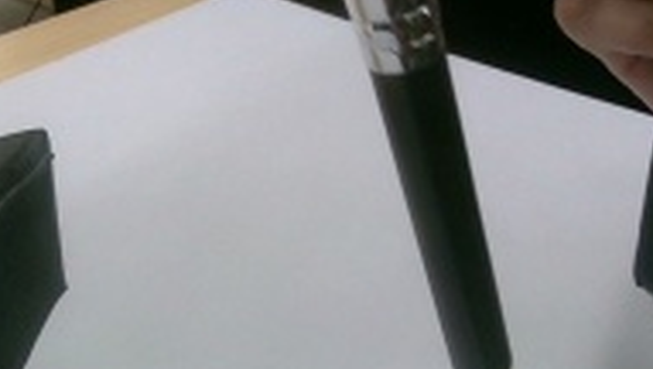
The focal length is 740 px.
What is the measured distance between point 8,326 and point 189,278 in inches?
10.29

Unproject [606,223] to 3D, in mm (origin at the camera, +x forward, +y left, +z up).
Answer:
(403, -146, -20)

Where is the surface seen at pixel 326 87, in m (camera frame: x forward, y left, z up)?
(0.502, 0.001, 0.067)

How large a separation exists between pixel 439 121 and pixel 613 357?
0.815 feet

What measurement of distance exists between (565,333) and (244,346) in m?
0.139

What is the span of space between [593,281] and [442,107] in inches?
10.90

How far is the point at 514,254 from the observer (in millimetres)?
376

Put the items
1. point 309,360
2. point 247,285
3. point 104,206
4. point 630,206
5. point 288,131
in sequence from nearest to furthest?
point 309,360 → point 247,285 → point 104,206 → point 630,206 → point 288,131

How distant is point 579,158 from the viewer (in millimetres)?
453

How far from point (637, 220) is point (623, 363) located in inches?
4.47

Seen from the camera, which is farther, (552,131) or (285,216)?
(552,131)

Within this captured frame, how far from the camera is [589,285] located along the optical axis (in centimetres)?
36.2

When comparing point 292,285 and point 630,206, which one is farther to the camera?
point 630,206

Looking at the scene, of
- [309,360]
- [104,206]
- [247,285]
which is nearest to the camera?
[309,360]

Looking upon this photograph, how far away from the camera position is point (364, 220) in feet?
1.272

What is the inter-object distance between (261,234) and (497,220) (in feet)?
0.407

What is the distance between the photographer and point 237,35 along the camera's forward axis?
0.562 metres

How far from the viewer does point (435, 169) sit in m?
0.120

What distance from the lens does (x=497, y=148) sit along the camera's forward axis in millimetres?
456

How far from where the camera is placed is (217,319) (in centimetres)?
32.2

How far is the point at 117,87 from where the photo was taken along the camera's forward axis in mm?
481

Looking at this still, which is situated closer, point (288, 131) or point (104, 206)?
point (104, 206)

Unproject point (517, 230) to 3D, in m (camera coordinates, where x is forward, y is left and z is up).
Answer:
(0.391, -0.097, -0.023)
